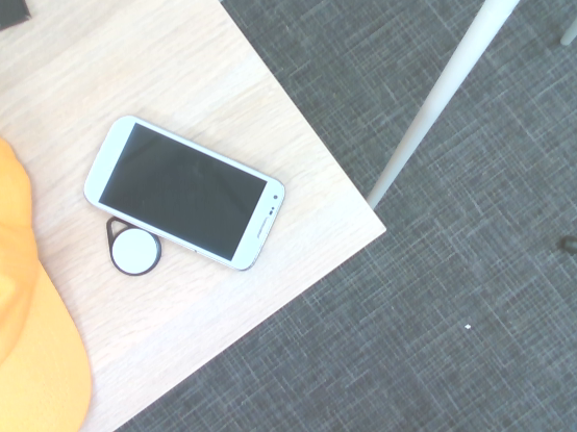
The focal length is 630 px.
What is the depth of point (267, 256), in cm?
43.6
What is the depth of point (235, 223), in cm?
43.1
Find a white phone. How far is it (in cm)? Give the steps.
Location: (185, 194)
Opposite edges: (97, 154), (269, 231)
Apparent span = √((269 - 97)² + (231 - 154)²) = 188 px
True span ≈ 12.9 cm
Distance from the camera = focal length × true span / apparent span = 630 × 12.9 / 188 = 43.2 cm
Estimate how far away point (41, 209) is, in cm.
43.9
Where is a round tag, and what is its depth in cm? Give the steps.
Location: (135, 250)
Opposite edges: (108, 241), (157, 261)
Apparent span = √((157 - 108)² + (261 - 241)²) = 53 px
True span ≈ 3.7 cm
Distance from the camera = focal length × true span / apparent span = 630 × 3.7 / 53 = 44.0 cm
